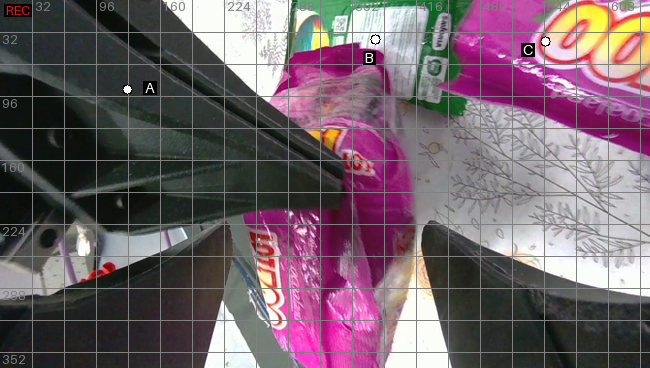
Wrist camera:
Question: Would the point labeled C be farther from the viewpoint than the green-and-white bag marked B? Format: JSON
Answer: {"value": false}

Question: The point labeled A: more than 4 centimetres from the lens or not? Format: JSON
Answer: {"value": true}

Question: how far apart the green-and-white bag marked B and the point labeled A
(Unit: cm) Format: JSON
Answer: {"value_cm": 19.1}

